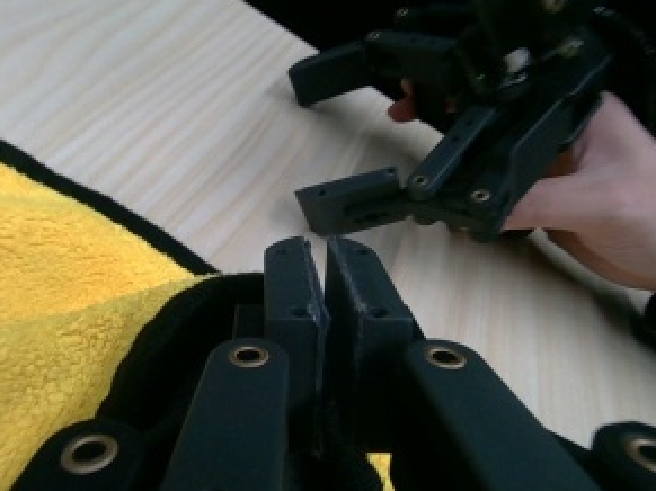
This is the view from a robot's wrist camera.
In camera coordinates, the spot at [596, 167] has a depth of 22.3 cm.
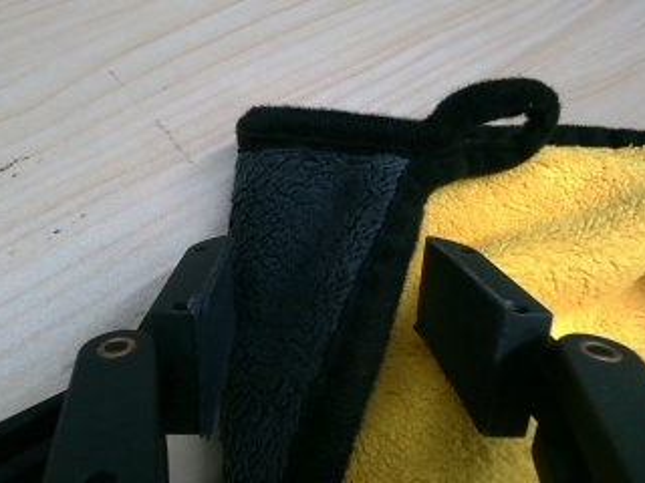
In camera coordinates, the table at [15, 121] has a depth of 12.4 cm.
